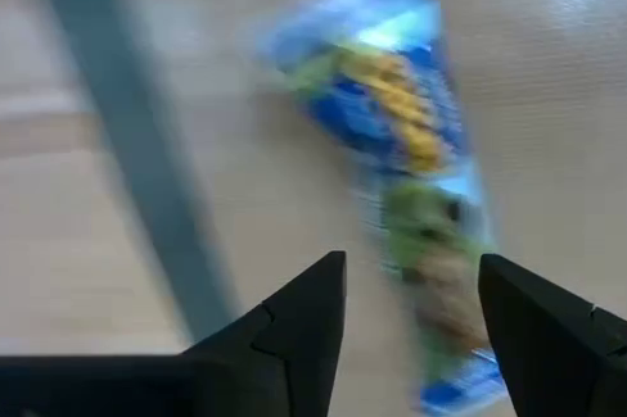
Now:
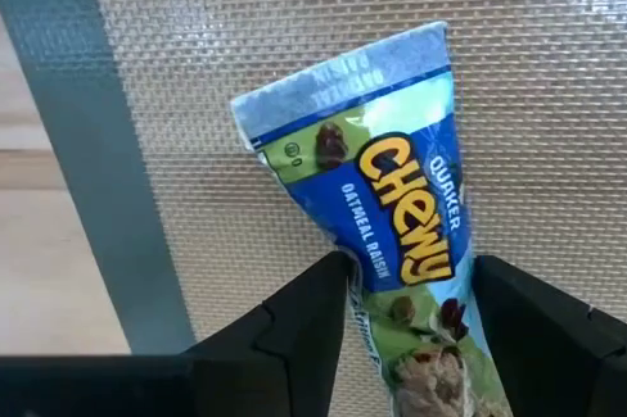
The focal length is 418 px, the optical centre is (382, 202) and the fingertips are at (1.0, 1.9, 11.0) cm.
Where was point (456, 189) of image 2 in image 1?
[456, 98]
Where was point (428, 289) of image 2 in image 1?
[437, 185]
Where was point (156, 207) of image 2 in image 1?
[190, 150]
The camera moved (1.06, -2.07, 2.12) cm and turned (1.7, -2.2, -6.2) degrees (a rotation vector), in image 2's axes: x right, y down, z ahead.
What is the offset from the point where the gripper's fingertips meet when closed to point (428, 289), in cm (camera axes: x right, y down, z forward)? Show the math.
Match in image 1: (437, 185)
Lens distortion: small
With the camera's turn undone = (437, 185) rotated by (-1.7, 2.2, 6.2) degrees = (454, 204)
Parallax in y = 204 - 289 = -85 px
Pixels from centre = 204 - 202 = 2 px
Depth = (focal length · move down - pixels from centre · move ahead) / parallax = (418 · (-2.07) - 2 · 2.12) / (-85) = (-865.26 - 4.24) / (-85) = -869.5 / (-85) = 10.2 cm
Right of the camera = (x - centre x) · depth / focal length = (428 - 382) · 10.2 / 418 = 1.1 cm
Down from the camera = (y - centre y) · depth / focal length = (289 - 202) · 10.2 / 418 = 2.1 cm
From the fingertips = (right, down, depth) - fingertips = (1.1, 2.1, 10.2) - (1.0, 1.9, 11.0) = (0.1, 0.2, -0.8) cm
Would closing now pinch that exact spot? yes
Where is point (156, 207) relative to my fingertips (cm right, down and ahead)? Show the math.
Match in image 1: (190, 150)
Lens distortion: small
With the camera's turn undone = (190, 150) rotated by (-1.7, 2.2, 6.2) degrees = (216, 144)
Parallax in y = 144 - 207 = -63 px
Pixels from centre = 144 - 202 = -58 px
Depth = (focal length · move down - pixels from centre · move ahead) / parallax = (418 · (-2.07) - (-58) · 2.12) / (-63) = (-865.26 - (-122.96)) / (-63) = -742.3 / (-63) = 11.8 cm
Right of the camera = (x - centre x) · depth / focal length = (156 - 382) · 11.8 / 418 = -6.4 cm
Down from the camera = (y - centre y) · depth / focal length = (207 - 202) · 11.8 / 418 = 0.1 cm
From the fingertips = (right, down, depth) - fingertips = (-6.4, 0.1, 11.8) - (1.0, 1.9, 11.0) = (-7.4, -1.8, 0.8) cm
Would closing now pinch that exact spot? no
